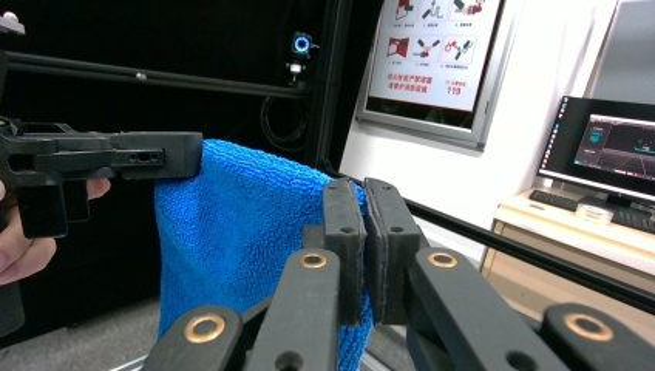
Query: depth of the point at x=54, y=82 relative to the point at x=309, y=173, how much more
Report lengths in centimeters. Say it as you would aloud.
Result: seventy-eight centimetres
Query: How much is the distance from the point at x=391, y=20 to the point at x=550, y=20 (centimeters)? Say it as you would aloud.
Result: fifty-nine centimetres
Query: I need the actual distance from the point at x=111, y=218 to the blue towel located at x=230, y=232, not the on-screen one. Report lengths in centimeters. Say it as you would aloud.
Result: one hundred twenty-five centimetres
